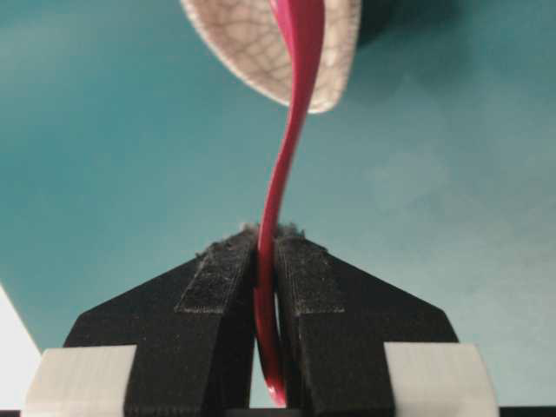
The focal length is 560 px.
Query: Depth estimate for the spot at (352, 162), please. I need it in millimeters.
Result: 227 mm.
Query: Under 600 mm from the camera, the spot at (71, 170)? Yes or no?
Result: Yes.
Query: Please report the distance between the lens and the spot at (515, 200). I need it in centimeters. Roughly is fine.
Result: 21 cm.
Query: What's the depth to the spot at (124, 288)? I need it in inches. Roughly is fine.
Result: 12 in.
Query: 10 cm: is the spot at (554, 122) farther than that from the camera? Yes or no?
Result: Yes.
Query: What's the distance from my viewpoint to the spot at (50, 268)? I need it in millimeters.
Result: 321 mm.
